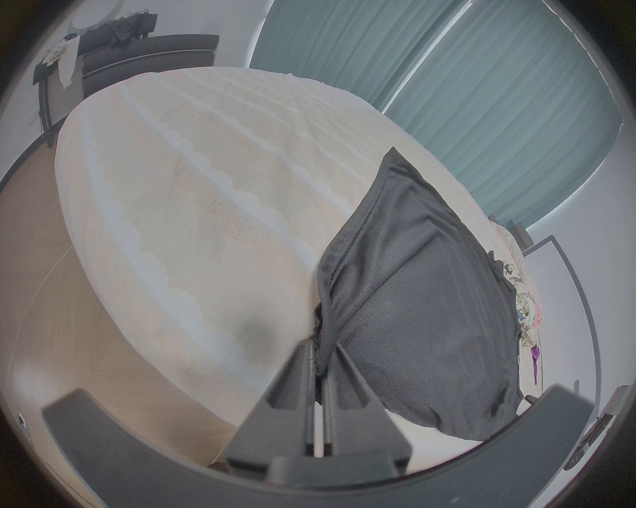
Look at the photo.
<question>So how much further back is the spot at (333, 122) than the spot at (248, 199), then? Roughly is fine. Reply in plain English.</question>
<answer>Roughly 189 millimetres farther from the camera.</answer>
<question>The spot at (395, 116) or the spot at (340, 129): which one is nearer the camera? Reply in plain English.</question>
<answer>The spot at (340, 129) is closer to the camera.</answer>
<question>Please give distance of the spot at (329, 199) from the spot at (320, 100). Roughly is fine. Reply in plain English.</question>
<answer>Around 477 millimetres.</answer>
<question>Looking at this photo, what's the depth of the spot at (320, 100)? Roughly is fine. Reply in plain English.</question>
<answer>Around 406 millimetres.</answer>
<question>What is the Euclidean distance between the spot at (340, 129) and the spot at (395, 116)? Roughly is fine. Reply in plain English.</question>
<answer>They're about 1414 millimetres apart.</answer>
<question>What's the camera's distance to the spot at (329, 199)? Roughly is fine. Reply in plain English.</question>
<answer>The spot at (329, 199) sits about 163 millimetres away.</answer>
